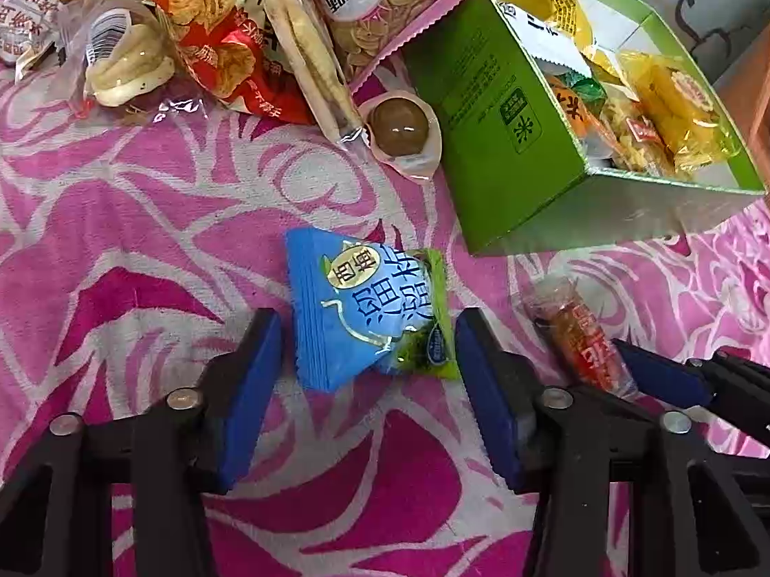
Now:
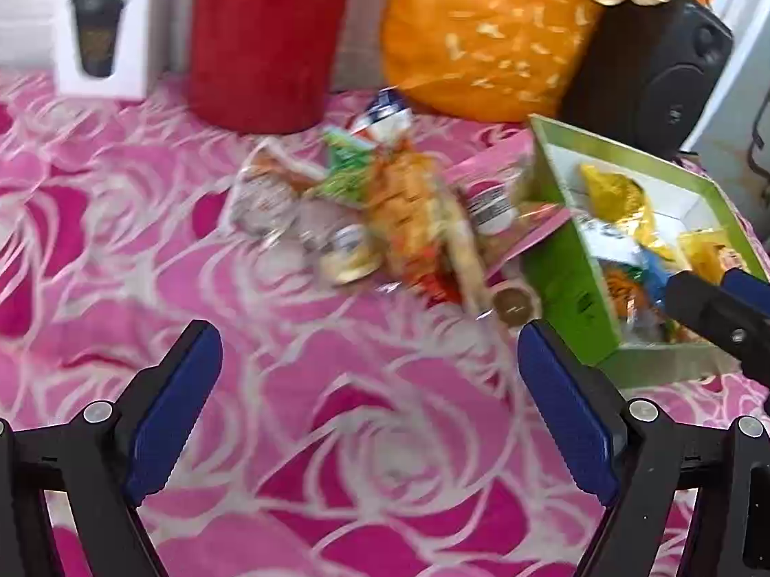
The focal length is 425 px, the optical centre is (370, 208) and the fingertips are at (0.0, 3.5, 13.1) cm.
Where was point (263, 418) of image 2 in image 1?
out of view
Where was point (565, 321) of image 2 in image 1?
[483, 141]
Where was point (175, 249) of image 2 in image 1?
out of view
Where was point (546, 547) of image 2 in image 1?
[493, 514]
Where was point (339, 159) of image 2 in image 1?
out of view
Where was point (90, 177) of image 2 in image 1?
out of view
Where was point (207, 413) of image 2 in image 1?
out of view
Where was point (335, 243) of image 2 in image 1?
[93, 41]
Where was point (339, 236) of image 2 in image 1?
[94, 28]
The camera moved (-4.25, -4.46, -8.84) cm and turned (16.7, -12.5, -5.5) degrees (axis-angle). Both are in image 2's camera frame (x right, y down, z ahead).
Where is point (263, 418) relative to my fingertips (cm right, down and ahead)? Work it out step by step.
In image 1: out of view, so can't triangulate
Estimated depth ≈ 17.7 cm
Right of the camera ≈ -5.0 cm
Down from the camera ≈ 9.9 cm
From the fingertips = (right, down, depth) - fingertips = (-5.0, 9.9, 17.7) - (0.0, 3.5, 13.1) = (-5.0, 6.4, 4.6) cm
Would closing now pinch that exact spot? no
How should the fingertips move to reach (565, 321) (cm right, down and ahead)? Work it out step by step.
In image 1: (483, 141)
Lens distortion: too large to triangulate
Estimated depth ≈ 23.8 cm
Right of the camera ≈ 12.2 cm
Down from the camera ≈ 7.0 cm
From the fingertips = (right, down, depth) - fingertips = (12.2, 7.0, 23.8) - (0.0, 3.5, 13.1) = (12.2, 3.5, 10.7) cm
Would closing now pinch that exact spot? no
